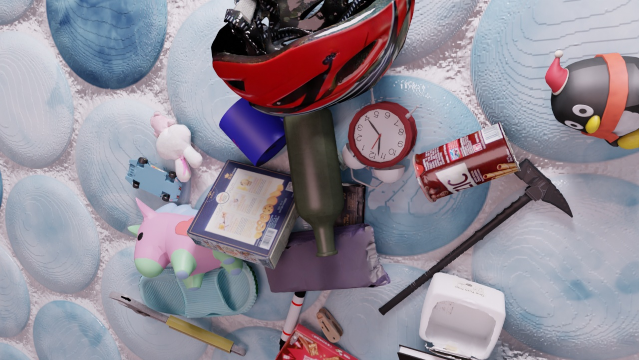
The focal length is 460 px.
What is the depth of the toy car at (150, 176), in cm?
83.2
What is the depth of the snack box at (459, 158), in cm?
61.2
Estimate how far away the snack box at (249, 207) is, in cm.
71.6
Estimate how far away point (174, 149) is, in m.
0.776
